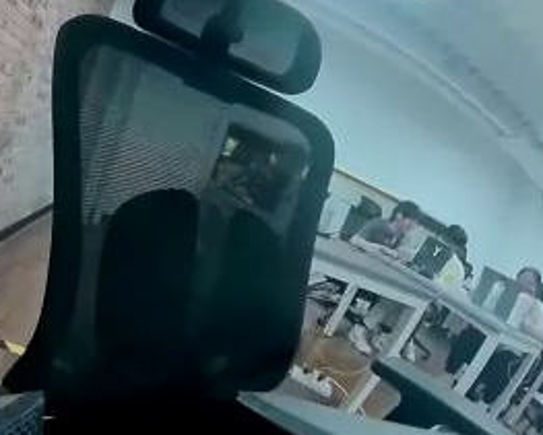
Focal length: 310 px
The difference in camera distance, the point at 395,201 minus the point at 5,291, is 265.6 centimeters.
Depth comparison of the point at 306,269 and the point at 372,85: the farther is the point at 372,85.
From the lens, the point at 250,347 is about 50.2 centimeters away.
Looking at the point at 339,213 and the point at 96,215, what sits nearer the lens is the point at 96,215.
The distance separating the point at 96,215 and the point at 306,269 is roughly 37.6 centimeters.
